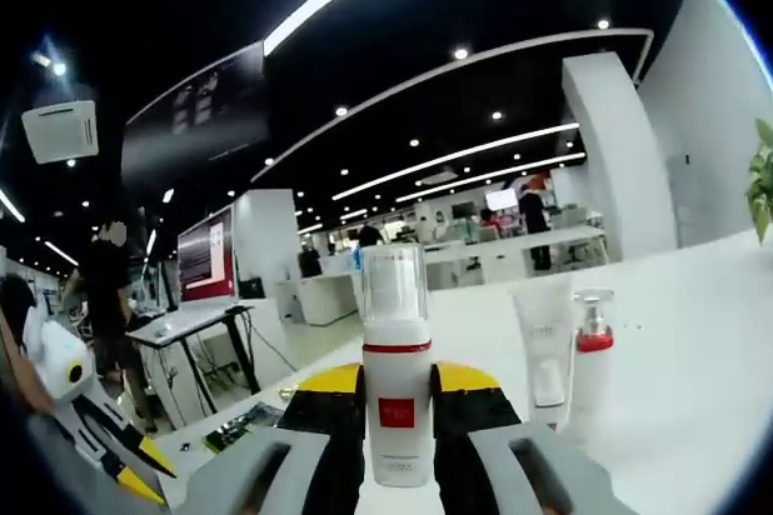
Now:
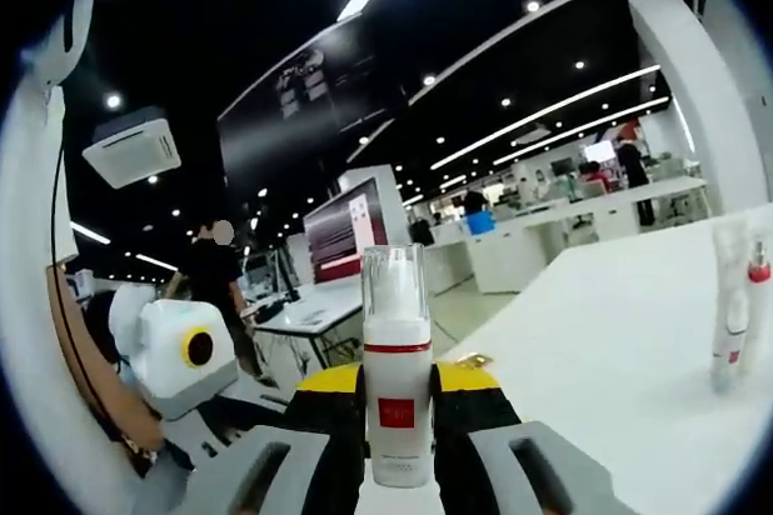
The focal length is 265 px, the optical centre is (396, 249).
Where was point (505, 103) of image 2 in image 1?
[414, 143]
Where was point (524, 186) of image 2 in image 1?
[423, 226]
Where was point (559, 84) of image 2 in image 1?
[474, 131]
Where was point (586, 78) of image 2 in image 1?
[502, 128]
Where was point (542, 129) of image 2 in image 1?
[449, 172]
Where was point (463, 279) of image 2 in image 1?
[349, 312]
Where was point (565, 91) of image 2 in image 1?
[479, 139]
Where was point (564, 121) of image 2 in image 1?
[473, 167]
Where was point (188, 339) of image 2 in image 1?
moved
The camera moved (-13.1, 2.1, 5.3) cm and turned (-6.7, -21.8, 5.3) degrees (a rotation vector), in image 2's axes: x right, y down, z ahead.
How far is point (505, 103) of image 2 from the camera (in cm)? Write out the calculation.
Match in image 1: (414, 143)
Lens distortion: too large to triangulate
Depth by eye ≈ 378.9 cm
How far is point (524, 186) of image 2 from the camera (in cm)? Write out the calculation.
Match in image 1: (423, 226)
Lens distortion: too large to triangulate
Depth by eye ≈ 503.7 cm
